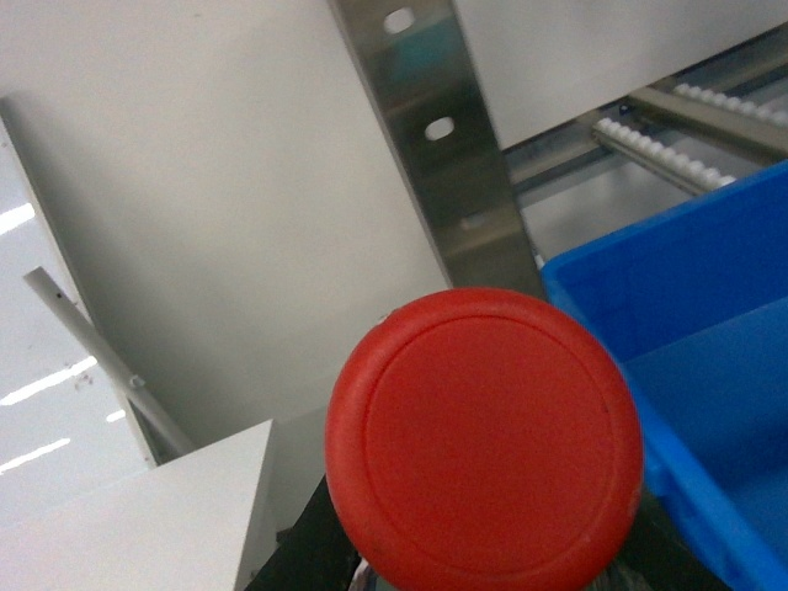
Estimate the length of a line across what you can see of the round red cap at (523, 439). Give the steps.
Physical size ≈ 4.0 cm
Opposite edges: (326, 439), (640, 439)
Size in the image = 640 − 326 = 314 px
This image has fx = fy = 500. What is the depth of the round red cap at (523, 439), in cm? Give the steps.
Distance from the camera = focal length × physical size ÷ size in the image = 500 × 4.0 ÷ 314 = 6.4 cm
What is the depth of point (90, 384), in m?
0.89
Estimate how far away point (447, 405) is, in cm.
6.2
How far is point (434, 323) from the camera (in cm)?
6.2
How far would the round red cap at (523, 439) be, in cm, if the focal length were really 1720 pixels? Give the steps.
Distance from the camera = focal length × physical size ÷ size in the image = 1720 × 4.0 ÷ 314 = 21.9 cm
